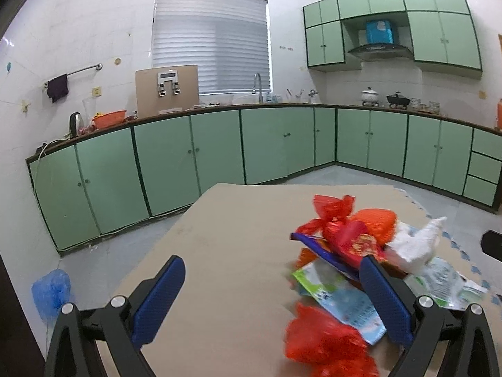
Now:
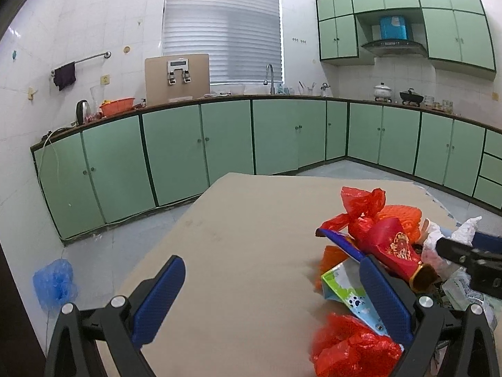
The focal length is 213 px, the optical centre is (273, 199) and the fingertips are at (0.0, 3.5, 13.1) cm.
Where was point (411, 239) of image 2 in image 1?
[381, 240]
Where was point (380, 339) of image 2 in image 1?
[341, 327]
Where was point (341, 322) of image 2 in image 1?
[308, 313]
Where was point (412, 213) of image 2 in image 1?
[385, 215]
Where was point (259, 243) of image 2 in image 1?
[243, 248]
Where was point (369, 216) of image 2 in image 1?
[340, 220]
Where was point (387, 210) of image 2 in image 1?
[360, 214]
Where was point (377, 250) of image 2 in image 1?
[340, 250]
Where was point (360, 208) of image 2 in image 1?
[331, 213]
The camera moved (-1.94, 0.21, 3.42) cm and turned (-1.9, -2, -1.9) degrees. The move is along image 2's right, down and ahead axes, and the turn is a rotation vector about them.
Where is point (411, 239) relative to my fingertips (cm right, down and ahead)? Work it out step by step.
In image 1: (381, 240)
Lens distortion: too large to triangulate
Depth ≈ 24.9 cm
Right of the camera ≈ 19.3 cm
Down from the camera ≈ 5.6 cm
From the fingertips = (right, down, depth) − fingertips = (19.3, 5.6, 24.9) − (0.0, 3.5, 13.1) = (19.3, 2.1, 11.8) cm
Would closing now pinch that exact spot? no
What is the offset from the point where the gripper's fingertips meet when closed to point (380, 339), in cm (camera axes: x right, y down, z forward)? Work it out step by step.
In image 1: (341, 327)
Lens distortion: too large to triangulate
Depth ≈ 12.1 cm
Right of the camera ≈ 8.1 cm
Down from the camera ≈ 10.6 cm
From the fingertips = (right, down, depth) − fingertips = (8.1, 10.6, 12.1) − (0.0, 3.5, 13.1) = (8.1, 7.1, -1.0) cm
Would closing now pinch that exact spot? no
